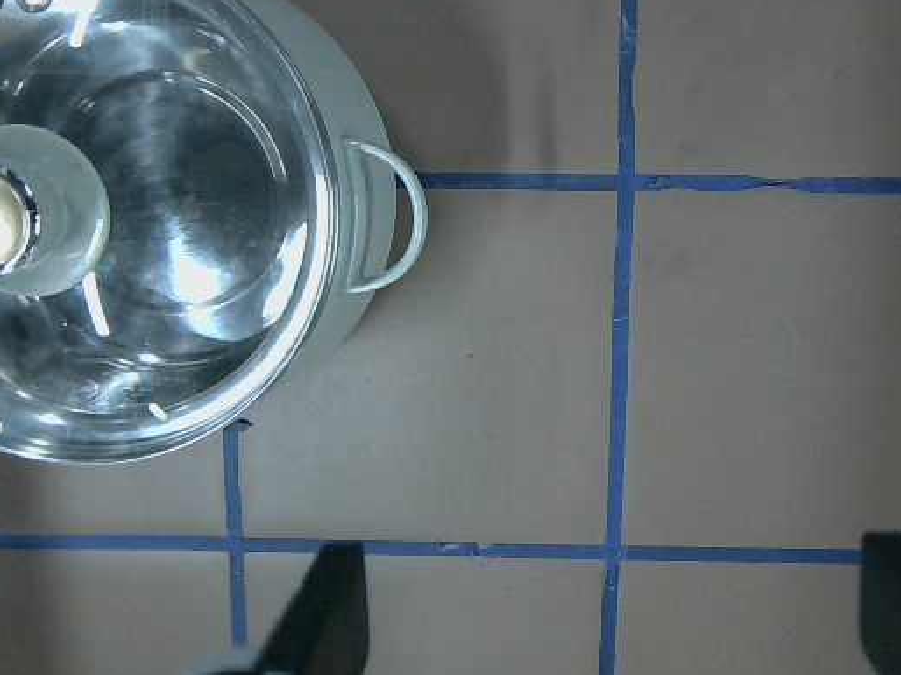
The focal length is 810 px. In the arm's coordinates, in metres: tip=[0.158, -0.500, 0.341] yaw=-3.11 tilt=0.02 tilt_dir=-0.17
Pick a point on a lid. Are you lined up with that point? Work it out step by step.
Lid: at (120, 49)
Going straight down, the gripper lands at: (580, 307)
Gap right in the picture: about -0.236 m
Gap up in the picture: about 0.148 m
Picture right, in the arm's axes = (cos(yaw), sin(yaw)) = (cos(-3.11), sin(-3.11)) = (-1.000, -0.032)
Picture up, in the arm's axes = (-sin(yaw), cos(yaw)) = (0.032, -1.000)
Move = gap right * picture right + gap up * picture up = -0.236 * (-1.000, -0.032) + 0.148 * (0.032, -1.000) = (0.241, -0.140) m
Target = tip + move = (0.158, -0.500) + (0.241, -0.140) = (0.399, -0.640) m
Length of the move = sqrt(0.241^2 + (-0.140)^2) = 0.279 m
Lined up (within 0.02 m)? 0.279 >= 0.02, so no
